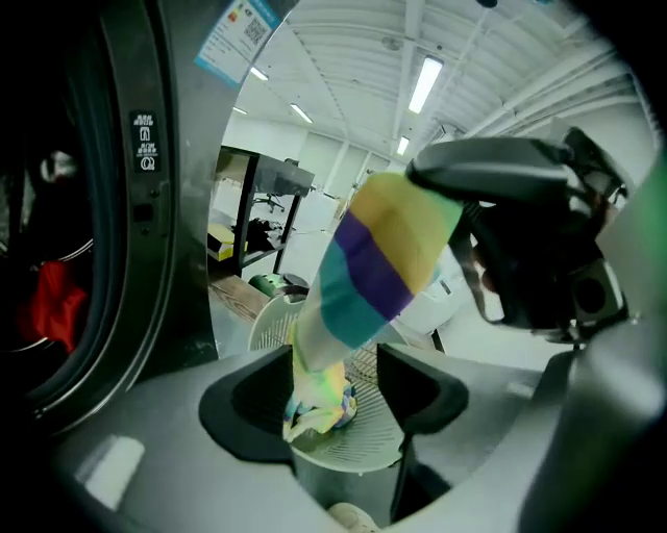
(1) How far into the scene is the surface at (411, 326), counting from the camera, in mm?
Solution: 1401 millimetres.
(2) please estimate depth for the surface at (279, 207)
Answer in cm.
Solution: 287.5 centimetres.
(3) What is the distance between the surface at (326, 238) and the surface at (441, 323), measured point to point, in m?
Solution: 1.997 metres.
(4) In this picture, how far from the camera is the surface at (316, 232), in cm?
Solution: 263.0 centimetres.
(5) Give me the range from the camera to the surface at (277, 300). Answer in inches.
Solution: 11.4 inches.
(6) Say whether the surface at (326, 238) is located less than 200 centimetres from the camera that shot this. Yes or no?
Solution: No.
